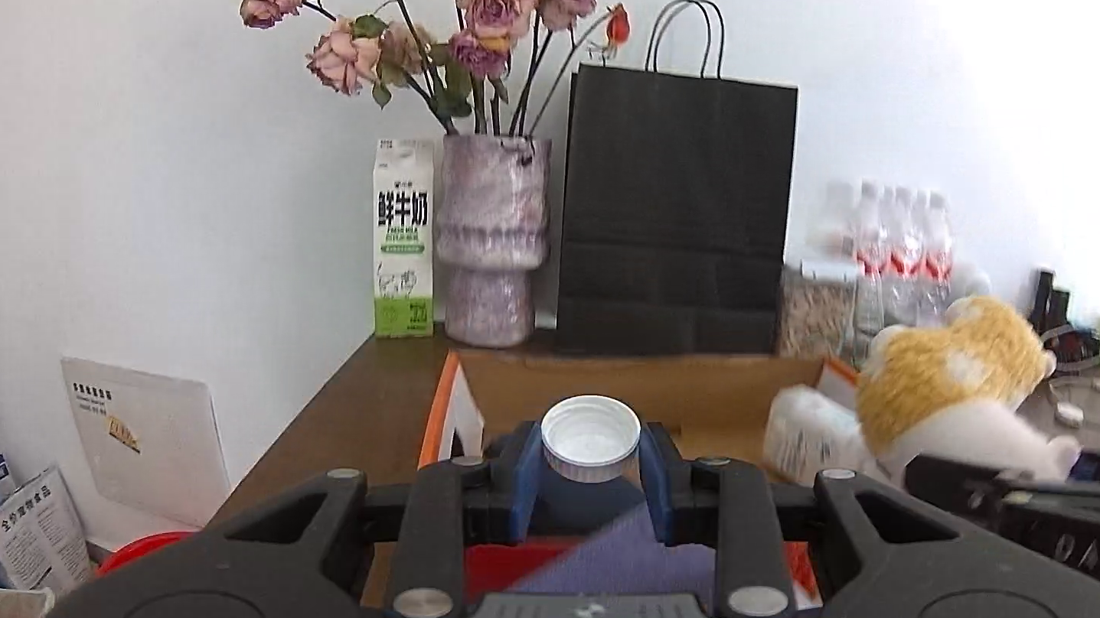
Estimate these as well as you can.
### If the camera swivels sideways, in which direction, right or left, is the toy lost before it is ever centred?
left

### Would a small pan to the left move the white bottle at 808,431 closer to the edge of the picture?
yes

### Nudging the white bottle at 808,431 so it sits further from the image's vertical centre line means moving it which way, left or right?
right

